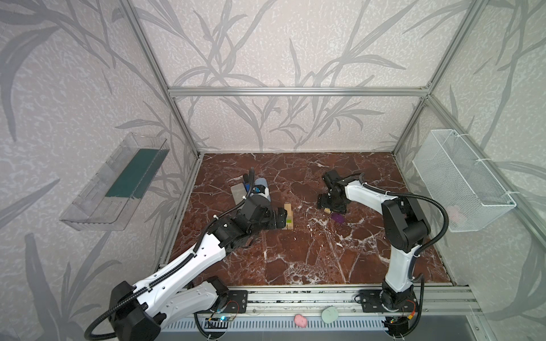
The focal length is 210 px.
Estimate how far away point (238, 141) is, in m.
1.23
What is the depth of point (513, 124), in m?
0.64
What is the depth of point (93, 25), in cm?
62.3
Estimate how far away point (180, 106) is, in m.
1.04
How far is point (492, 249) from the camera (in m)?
0.70
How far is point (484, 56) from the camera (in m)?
0.73
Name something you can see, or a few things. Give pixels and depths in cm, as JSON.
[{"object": "green sheet in bin", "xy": [134, 180], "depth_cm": 63.9}, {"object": "white wire basket", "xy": [459, 197], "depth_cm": 80.3}, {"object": "aluminium front rail", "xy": [281, 299], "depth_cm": 77.0}, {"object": "aluminium cage frame", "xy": [537, 218], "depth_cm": 56.2}, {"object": "green putty blob", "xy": [330, 314], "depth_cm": 70.7}, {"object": "pink putty blob", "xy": [301, 321], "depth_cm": 69.4}]
